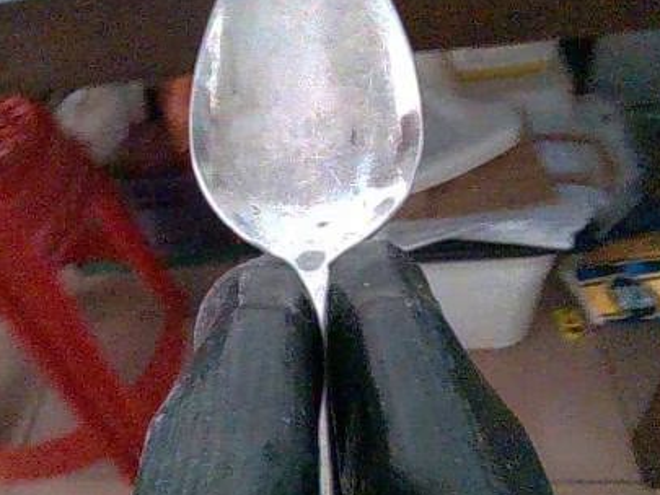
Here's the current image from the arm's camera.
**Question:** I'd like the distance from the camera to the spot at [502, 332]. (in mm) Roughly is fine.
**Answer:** ~961 mm

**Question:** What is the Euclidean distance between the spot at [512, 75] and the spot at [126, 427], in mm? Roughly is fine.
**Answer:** ~707 mm

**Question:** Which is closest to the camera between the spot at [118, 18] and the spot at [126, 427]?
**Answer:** the spot at [118, 18]

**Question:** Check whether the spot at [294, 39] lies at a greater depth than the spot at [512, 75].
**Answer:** nope

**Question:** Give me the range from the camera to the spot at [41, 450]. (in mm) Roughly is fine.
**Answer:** ~813 mm

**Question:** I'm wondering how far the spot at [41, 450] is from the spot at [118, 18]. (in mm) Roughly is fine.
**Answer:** ~647 mm

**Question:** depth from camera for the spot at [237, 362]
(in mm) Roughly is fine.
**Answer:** ~69 mm

